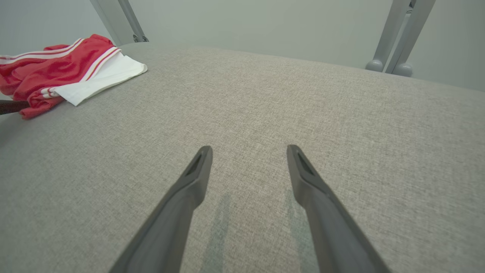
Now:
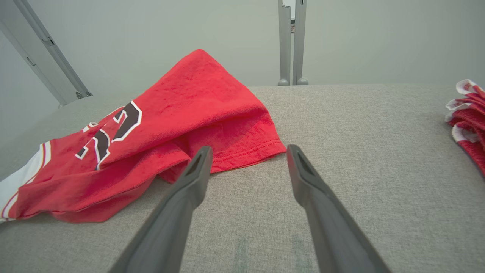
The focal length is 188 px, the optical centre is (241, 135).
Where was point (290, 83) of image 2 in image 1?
[384, 67]
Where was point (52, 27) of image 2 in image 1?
out of view
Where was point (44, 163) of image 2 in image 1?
hidden
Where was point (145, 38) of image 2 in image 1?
out of view
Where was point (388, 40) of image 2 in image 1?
out of view
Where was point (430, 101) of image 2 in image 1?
out of view
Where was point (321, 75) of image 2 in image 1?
[437, 68]
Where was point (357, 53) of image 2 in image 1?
out of view
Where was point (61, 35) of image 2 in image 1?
out of view
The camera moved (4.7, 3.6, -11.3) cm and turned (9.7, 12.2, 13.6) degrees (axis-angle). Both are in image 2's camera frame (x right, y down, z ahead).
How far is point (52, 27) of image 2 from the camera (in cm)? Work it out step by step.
In image 1: out of view, so can't triangulate
Estimated depth ≈ 73.9 cm
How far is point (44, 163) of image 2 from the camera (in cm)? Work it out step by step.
In image 1: hidden, so can't triangulate
Estimated depth ≈ 29.4 cm
